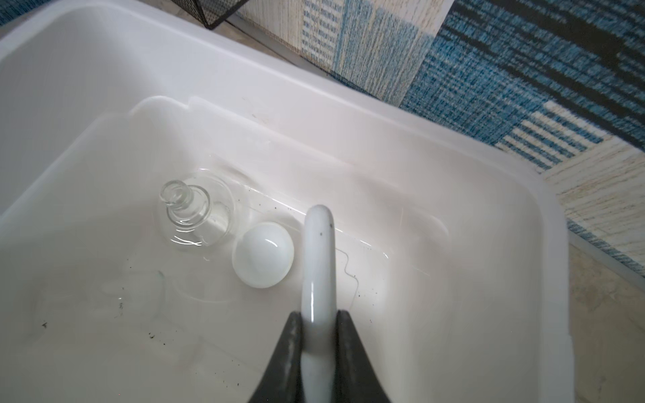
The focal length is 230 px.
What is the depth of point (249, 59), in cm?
15.6
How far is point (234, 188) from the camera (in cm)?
29.3
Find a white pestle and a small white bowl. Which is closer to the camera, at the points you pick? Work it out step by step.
White pestle: pixel (316, 309), depth ≈ 8.2 cm
Small white bowl: pixel (263, 251), depth ≈ 25.8 cm
Comparison: 8.2 < 25.8
Closer to the camera: white pestle
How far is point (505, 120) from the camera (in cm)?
28.8
